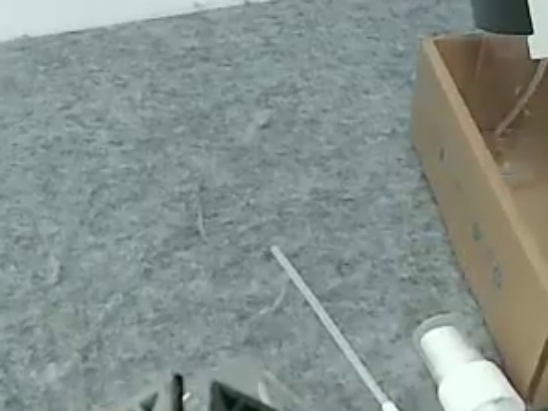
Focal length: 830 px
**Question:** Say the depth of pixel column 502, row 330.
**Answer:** 296 mm from the camera.

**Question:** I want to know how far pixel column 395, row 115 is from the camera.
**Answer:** It's about 423 mm away.

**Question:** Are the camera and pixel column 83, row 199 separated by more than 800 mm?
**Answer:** nope

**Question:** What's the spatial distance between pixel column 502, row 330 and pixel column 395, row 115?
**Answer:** approx 157 mm

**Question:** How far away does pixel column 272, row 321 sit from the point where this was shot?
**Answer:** I'd estimate 322 mm.

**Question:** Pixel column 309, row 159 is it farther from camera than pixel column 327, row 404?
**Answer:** yep

